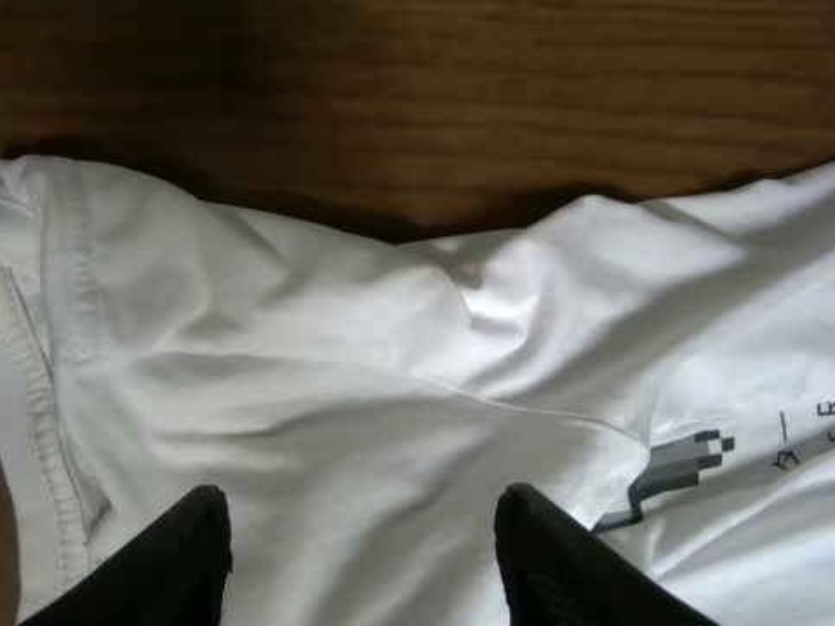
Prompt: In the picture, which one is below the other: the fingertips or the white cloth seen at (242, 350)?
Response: the fingertips

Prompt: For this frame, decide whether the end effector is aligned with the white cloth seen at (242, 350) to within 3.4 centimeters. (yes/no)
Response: no

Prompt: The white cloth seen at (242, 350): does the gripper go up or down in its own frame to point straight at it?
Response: down

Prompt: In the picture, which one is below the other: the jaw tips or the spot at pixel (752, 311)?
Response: the jaw tips

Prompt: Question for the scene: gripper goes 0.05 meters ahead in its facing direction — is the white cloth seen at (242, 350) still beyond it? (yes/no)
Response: yes

